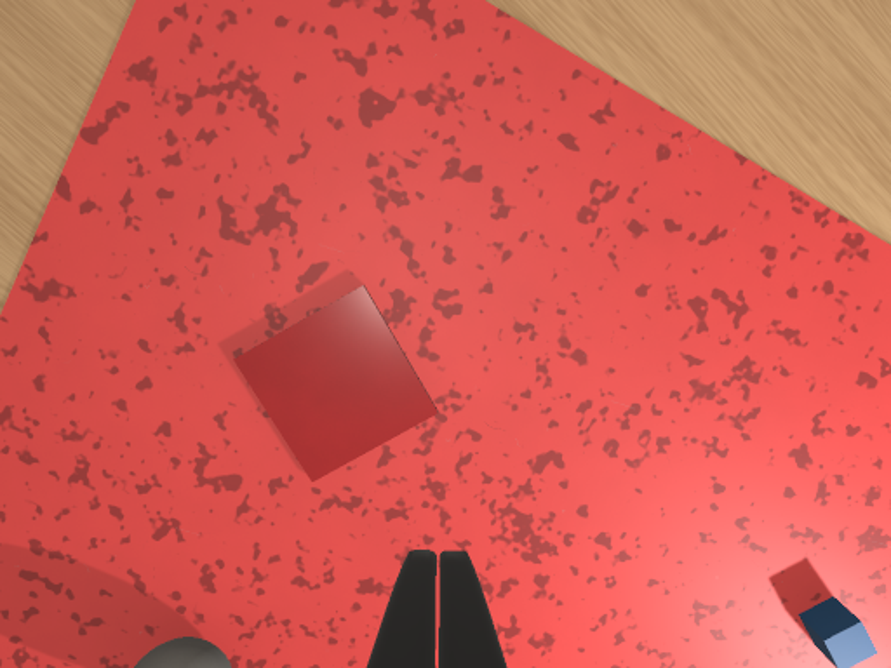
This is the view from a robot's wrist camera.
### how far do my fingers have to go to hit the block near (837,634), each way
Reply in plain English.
200 millimeters to the right, 128 millimeters down and 137 millimeters forward, relative to the hand.

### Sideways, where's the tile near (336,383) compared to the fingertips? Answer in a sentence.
It comes to 50 millimeters to the left.

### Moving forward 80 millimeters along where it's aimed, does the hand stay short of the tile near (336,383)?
Yes.

